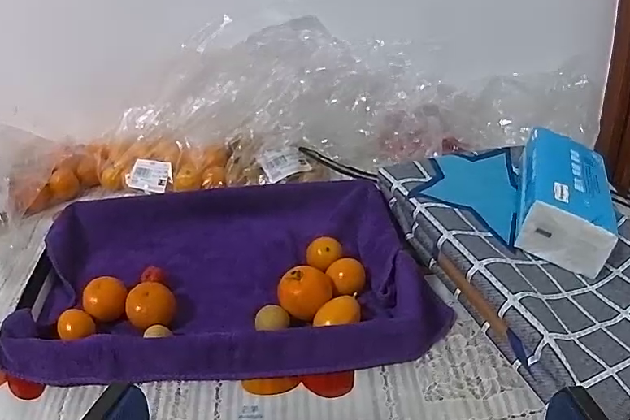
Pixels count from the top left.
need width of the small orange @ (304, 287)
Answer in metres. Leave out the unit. 0.038
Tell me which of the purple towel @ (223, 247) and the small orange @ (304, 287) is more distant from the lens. purple towel
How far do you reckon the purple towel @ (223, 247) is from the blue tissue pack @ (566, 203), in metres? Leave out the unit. 0.318
